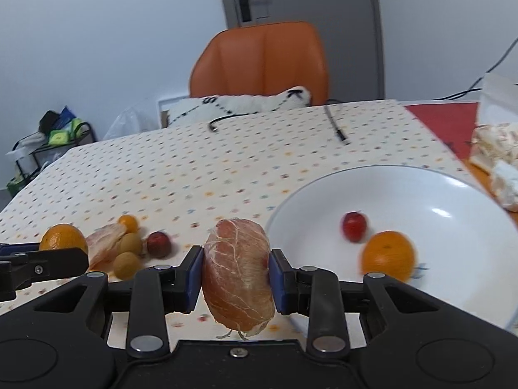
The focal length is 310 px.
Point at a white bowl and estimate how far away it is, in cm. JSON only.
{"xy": [438, 196], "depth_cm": 24.0}
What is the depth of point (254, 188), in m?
0.361
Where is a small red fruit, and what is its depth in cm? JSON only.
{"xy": [355, 226], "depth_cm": 24.1}
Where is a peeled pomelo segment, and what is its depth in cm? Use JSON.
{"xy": [239, 280], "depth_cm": 11.9}
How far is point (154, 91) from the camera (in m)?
1.781
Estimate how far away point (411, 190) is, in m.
0.257
